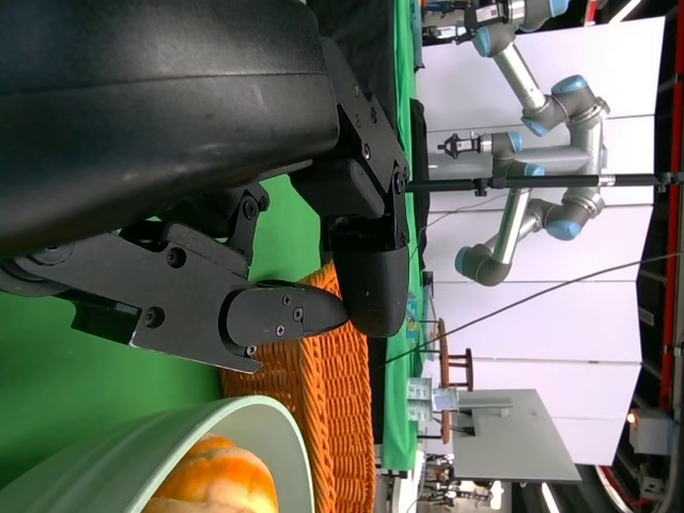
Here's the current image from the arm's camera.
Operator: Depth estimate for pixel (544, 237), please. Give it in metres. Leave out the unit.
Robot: 2.01
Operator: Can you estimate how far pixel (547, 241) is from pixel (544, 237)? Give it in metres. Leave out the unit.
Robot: 0.02
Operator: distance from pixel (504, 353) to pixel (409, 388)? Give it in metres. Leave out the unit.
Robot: 1.29
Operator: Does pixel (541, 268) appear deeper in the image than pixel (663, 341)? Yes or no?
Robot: no
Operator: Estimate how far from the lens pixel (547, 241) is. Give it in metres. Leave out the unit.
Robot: 2.01
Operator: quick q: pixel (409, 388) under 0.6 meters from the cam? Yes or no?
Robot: no
